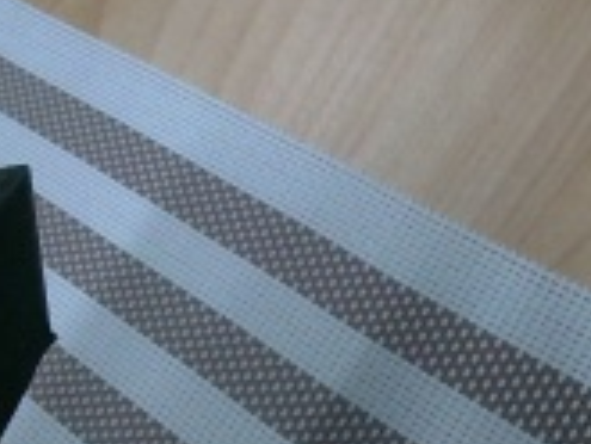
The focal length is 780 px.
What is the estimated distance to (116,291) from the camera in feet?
0.51

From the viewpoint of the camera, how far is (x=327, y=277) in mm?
144

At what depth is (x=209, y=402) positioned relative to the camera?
0.14 m

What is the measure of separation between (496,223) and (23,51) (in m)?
0.12

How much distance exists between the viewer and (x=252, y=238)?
0.15 metres

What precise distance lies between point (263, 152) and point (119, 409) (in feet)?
0.19

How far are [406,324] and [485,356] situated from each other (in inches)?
0.57

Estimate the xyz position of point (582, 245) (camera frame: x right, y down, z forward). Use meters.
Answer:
(0.049, 0.004, 0.134)

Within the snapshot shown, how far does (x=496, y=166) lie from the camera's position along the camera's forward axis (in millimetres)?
143

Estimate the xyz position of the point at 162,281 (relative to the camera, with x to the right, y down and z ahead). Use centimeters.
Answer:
(-2.6, 1.2, 15.3)

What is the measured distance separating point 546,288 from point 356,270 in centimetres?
3.3

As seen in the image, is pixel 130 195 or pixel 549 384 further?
pixel 130 195

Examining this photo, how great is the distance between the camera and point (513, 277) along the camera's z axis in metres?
0.14

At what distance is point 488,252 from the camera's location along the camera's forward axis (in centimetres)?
13.8

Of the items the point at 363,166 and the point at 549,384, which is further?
the point at 363,166

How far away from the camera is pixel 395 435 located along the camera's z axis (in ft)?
0.43

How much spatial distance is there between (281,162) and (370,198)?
20 millimetres

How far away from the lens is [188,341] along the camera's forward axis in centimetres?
14.7

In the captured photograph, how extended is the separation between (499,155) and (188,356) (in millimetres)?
69

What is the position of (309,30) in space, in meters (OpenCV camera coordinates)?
(0.003, -0.040, 0.165)

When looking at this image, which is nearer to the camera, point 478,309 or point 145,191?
point 478,309
